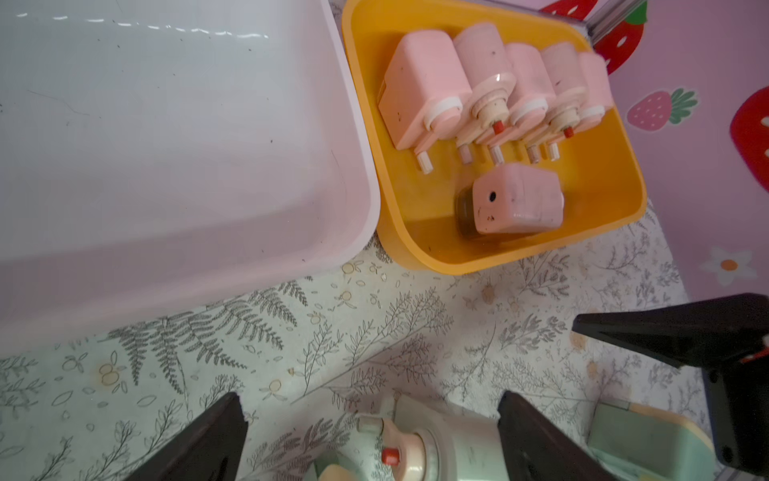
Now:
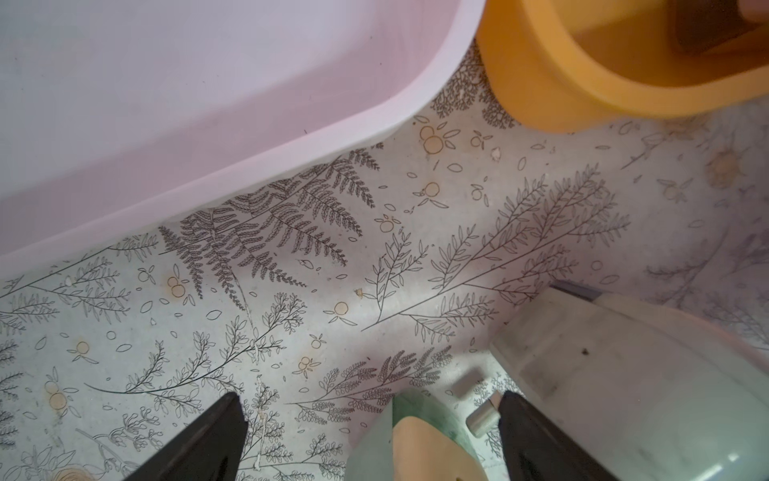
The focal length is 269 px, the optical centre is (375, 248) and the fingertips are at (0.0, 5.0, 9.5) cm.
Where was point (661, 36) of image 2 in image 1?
[453, 229]
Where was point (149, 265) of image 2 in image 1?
[81, 353]
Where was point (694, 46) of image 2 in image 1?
[467, 236]
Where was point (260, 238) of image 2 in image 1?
[210, 327]
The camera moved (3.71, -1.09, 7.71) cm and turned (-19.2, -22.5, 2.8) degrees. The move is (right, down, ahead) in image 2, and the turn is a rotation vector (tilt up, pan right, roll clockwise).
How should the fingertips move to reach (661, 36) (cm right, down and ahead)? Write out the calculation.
In image 1: (453, 229)
Lens distortion: small, but non-square pixels can throw off triangulation
Estimated depth ≈ 14.3 cm
Right of the camera ≈ 15.2 cm
Down from the camera ≈ -10.6 cm
From the fingertips = (right, down, depth) - fingertips = (15.2, -10.6, 14.3) - (0.0, 5.0, 9.5) = (15.2, -15.6, 4.8) cm
Would the fingertips close on that exact spot? no
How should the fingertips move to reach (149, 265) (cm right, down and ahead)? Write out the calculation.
In image 1: (81, 353)
Lens distortion: small
With the camera's turn undone = (81, 353) rotated by (19.2, 22.5, -2.8) degrees = (261, 252)
Shift in x = 261 - 149 = 112 px
Pixels from centre = 261 - 375 = -114 px
Depth = (focal length * move right - pixels from centre * move ahead) / shift = (269 * 3.71 - (-114) * 7.71) / 112 = (997.99 - (-878.94)) / 112 = 1876.93 / 112 = 16.8 cm
Right of the camera ≈ -14.1 cm
Down from the camera ≈ 0.9 cm
From the fingertips = (right, down, depth) - fingertips = (-14.1, 0.9, 16.8) - (0.0, 5.0, 9.5) = (-14.1, -4.1, 7.3) cm
Would the fingertips close on that exact spot? no
